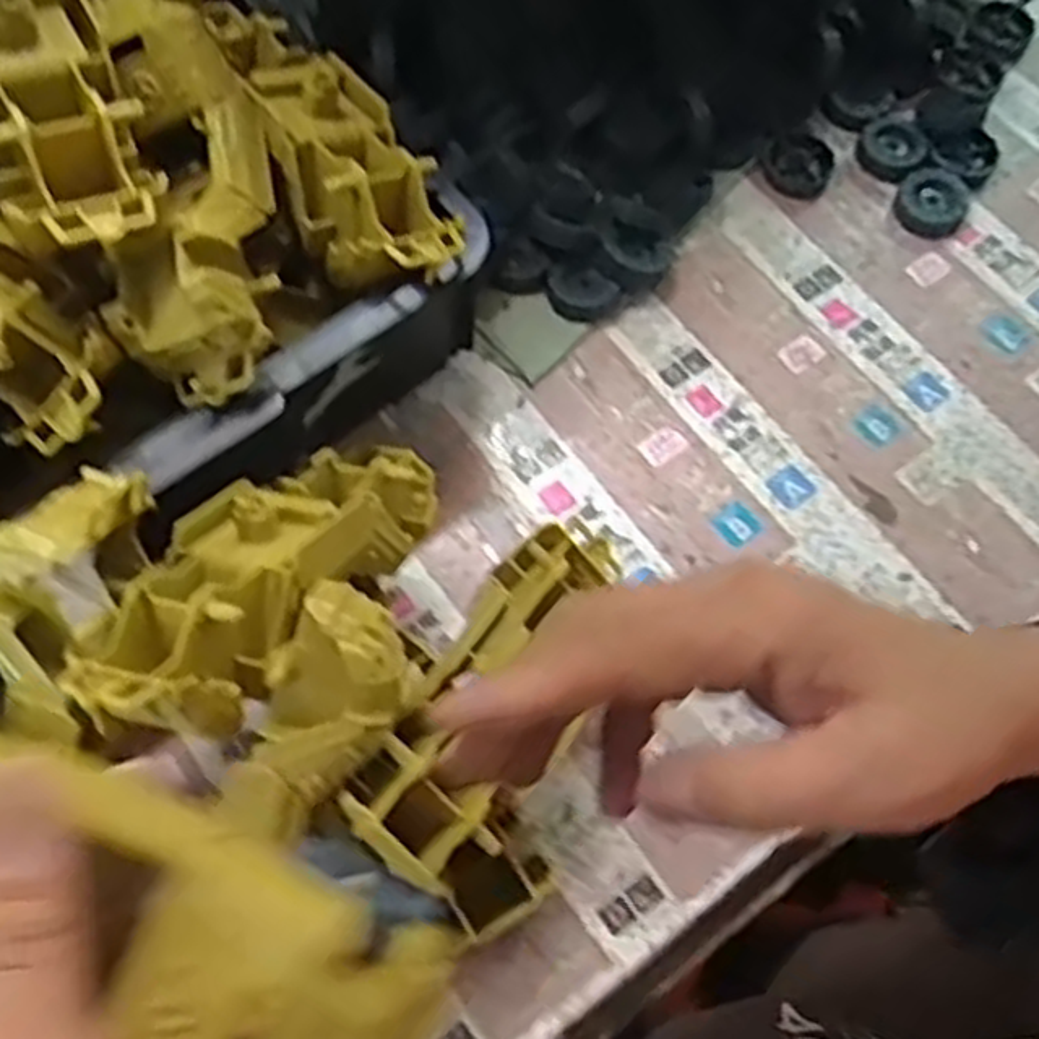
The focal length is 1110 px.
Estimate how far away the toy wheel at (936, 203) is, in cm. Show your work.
Edges: (892, 203), (970, 203)
True size: about 4.3 cm
Apparent size = 970 - 892 = 78 px
Depth = focal length * true size / apparent size = 1110 * 4.3 / 78 = 61.2 cm
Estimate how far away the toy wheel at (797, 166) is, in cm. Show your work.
Edges: (759, 165), (834, 165)
True size: about 4.1 cm
Apparent size = 834 - 759 = 75 px
Depth = focal length * true size / apparent size = 1110 * 4.1 / 75 = 60.7 cm
